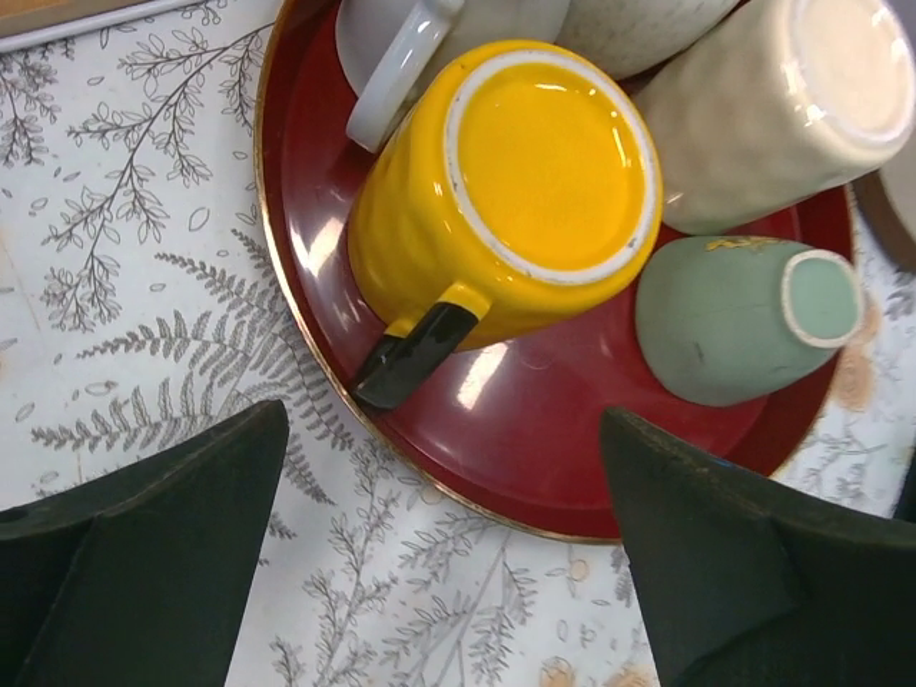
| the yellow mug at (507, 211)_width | 73 mm |
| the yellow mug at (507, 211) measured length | 112 mm |
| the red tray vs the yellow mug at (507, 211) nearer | The yellow mug |
